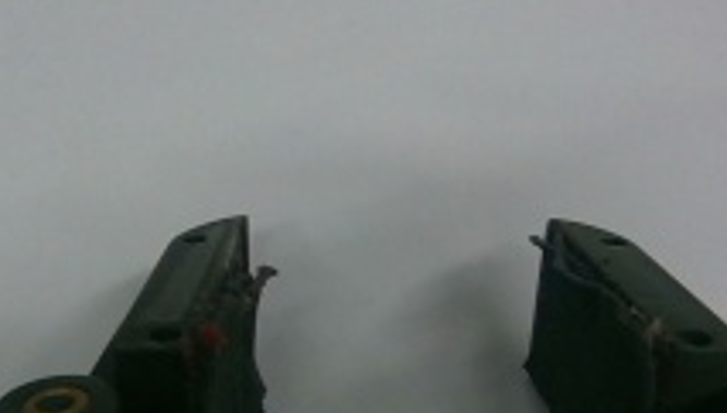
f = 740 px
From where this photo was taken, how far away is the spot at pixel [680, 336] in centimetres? about 7.2 cm
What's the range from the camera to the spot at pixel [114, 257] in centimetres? about 13.5 cm
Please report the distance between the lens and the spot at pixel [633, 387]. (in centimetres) about 7.6 cm
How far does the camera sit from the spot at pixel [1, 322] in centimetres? about 12.8 cm
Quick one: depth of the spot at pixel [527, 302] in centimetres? about 13.5 cm
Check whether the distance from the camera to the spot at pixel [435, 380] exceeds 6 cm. yes
